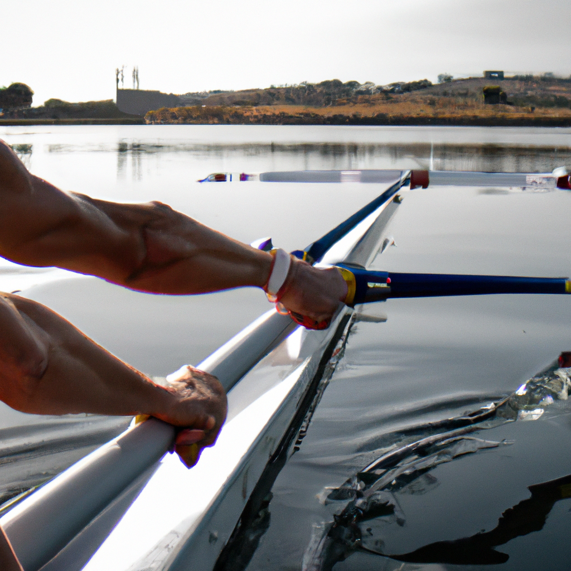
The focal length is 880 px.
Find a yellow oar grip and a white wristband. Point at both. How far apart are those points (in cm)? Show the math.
Yellow oar grip: at (350, 285), depth ~ 121.8 cm
White wristband: at (278, 272), depth ~ 113.3 cm
Offset in the image plane ~ 10.0 cm
Depth offset = 121.8 - 113.3 = 8.5 cm
Total distance = sqrt(offset in the image plane**2 + depth offset**2) = sqrt(10.0**2 + 8.5**2) = 13.1 cm
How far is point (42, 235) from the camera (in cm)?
93.5
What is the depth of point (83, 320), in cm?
155.8
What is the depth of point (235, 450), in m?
0.940
